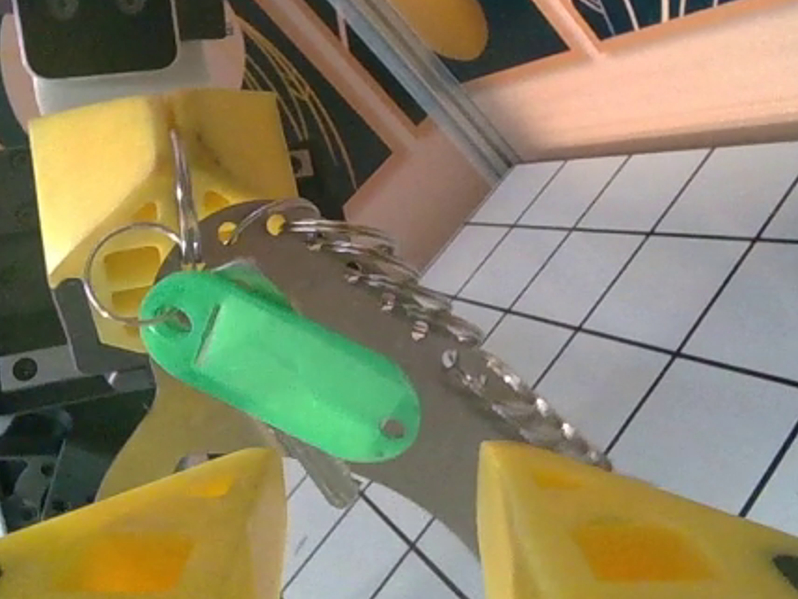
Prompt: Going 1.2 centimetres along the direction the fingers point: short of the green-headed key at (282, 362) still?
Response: yes

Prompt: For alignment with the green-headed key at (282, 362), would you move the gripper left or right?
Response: I'd say left.

